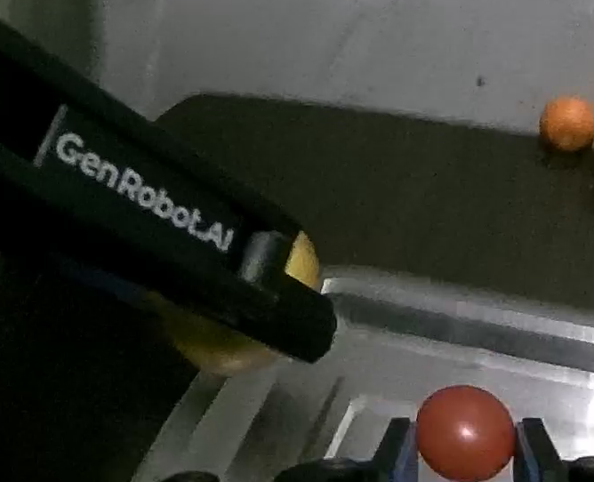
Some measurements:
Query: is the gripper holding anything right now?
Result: yes, it's got a small round red thing, like a cherry tomato, between its fingertips.
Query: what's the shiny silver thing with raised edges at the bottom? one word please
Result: tray
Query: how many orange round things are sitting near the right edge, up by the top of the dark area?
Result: there's one orange round thing there.
Query: Depth to pixel (252, 91), please. In m, please.
Result: ~0.455 m.
Query: Which is farther from the spot the photo was taken from, the small red tomato located at (463, 433) or pixel (244, 454)?
Result: Pixel (244, 454).
Query: So how far away from us is the dark mat located at (459, 212) in this picture? In m, please.
Result: ~0.312 m.
